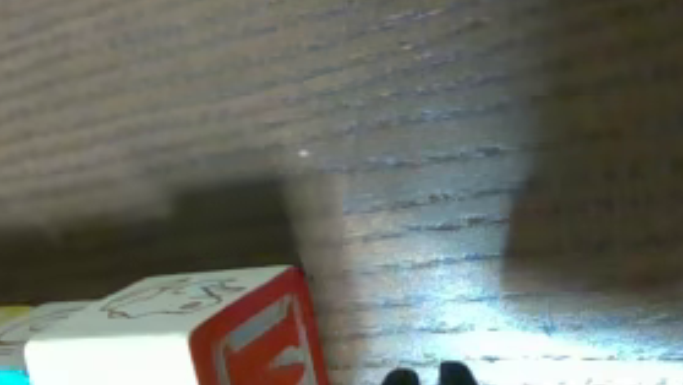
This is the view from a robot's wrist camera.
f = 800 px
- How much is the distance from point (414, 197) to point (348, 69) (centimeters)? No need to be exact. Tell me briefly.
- In the real scene, point (414, 197) and point (348, 69) are separated by 2 centimeters, point to point.
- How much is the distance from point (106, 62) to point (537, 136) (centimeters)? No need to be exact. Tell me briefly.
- In the real scene, point (106, 62) and point (537, 136) are separated by 8 centimeters, point to point.
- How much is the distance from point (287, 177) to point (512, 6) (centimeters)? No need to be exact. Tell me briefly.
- In the real scene, point (287, 177) and point (512, 6) are separated by 4 centimeters, point to point.
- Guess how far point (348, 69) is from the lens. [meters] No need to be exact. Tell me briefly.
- The camera is separated from point (348, 69) by 0.12 meters.
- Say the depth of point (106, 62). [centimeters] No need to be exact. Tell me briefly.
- In camera coordinates, point (106, 62) has a depth of 14 centimeters.
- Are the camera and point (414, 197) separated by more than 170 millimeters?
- No
